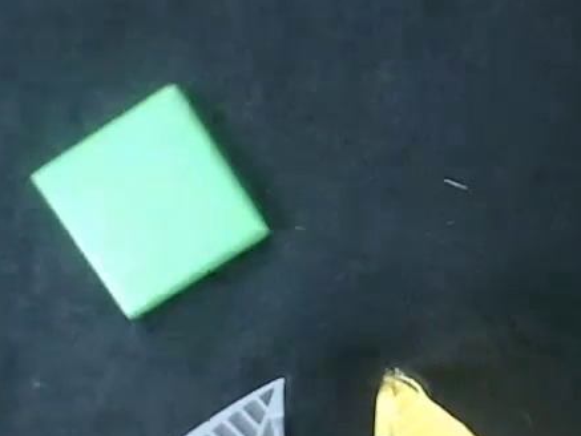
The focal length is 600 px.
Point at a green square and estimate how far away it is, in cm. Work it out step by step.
Pixel: (149, 198)
Opposite edges: (101, 128), (200, 278)
Apparent size = √((200 − 101)² + (278 − 128)²) = 180 px
Actual size ≈ 3.5 cm
Distance = focal length × actual size ÷ apparent size = 600 × 3.5 ÷ 180 = 11.7 cm
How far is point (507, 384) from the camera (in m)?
0.141
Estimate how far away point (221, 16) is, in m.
0.128
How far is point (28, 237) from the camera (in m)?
0.132
